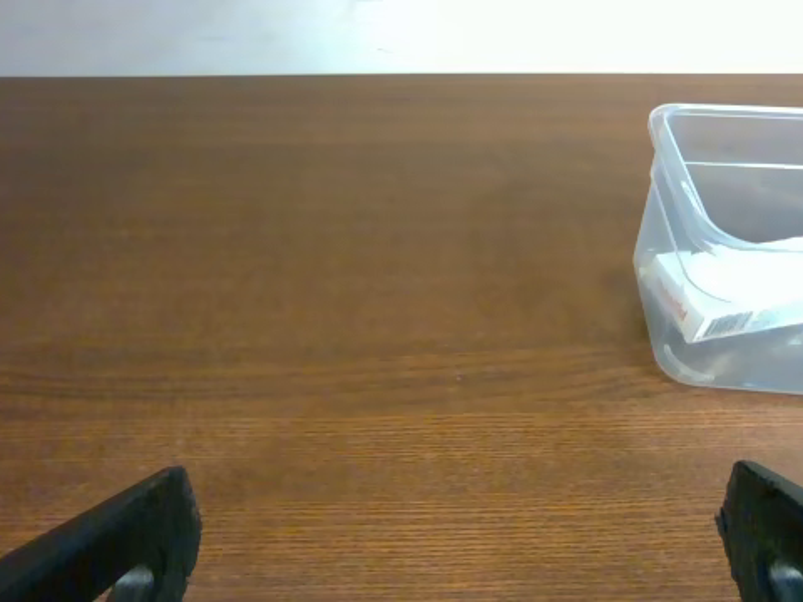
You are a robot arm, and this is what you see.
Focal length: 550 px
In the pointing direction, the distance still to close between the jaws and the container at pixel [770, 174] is 0.258 meters.
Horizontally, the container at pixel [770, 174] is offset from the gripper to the right.
